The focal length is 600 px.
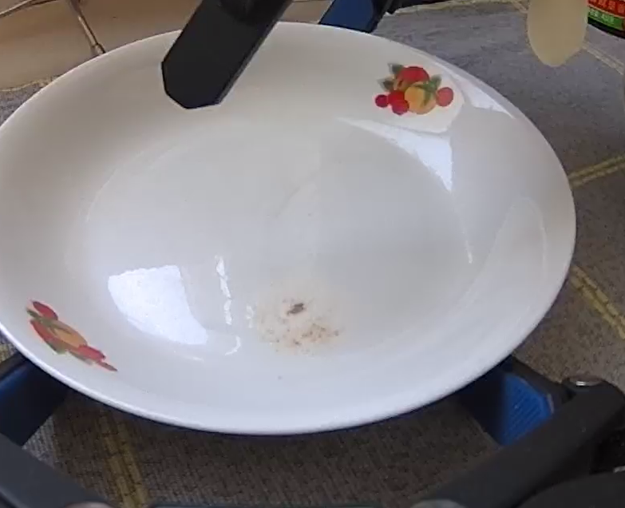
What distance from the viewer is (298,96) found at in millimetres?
217

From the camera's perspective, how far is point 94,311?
149 millimetres

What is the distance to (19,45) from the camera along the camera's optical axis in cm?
28.6

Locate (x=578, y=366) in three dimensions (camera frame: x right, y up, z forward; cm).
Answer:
(7.7, -3.3, 15.8)

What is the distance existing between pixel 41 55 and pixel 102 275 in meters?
0.18

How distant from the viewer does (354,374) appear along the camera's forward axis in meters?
0.14

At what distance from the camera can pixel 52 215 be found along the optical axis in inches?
6.56

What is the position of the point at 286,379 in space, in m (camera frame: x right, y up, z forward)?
(-0.006, -0.030, 0.141)

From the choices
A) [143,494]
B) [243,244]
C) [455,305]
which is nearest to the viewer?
[143,494]

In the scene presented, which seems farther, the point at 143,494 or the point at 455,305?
the point at 455,305

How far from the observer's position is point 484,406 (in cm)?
12.0

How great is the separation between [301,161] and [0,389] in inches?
5.18

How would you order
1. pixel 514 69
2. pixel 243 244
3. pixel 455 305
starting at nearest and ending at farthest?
pixel 455 305 < pixel 243 244 < pixel 514 69

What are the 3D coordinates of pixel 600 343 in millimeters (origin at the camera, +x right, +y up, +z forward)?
(87, -28, 163)

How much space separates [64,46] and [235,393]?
9.37 inches

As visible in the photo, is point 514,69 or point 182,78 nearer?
point 182,78

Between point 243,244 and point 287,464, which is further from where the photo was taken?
point 243,244

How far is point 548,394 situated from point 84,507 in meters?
0.08

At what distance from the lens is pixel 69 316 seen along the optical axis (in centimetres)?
14.2

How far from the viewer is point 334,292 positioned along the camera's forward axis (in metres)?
0.17

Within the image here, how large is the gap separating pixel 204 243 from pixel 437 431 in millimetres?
87

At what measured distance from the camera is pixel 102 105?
7.61 inches

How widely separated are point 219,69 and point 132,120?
72 mm
